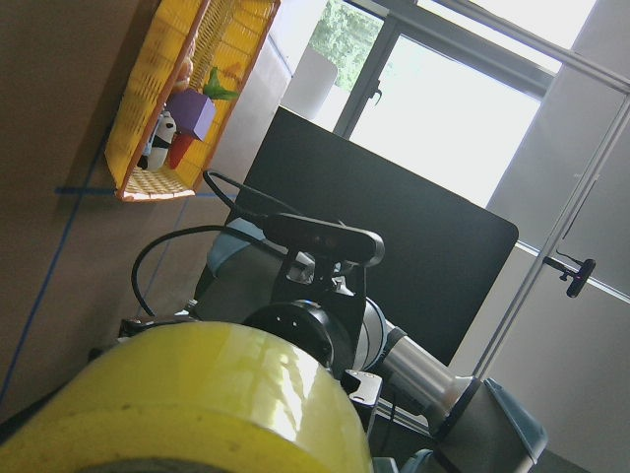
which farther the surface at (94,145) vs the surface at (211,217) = surface at (211,217)
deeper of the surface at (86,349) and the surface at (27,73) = surface at (86,349)
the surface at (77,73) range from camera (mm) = 528
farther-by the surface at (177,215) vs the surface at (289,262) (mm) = 687
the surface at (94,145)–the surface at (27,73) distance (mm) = 172
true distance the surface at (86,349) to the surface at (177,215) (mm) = 339
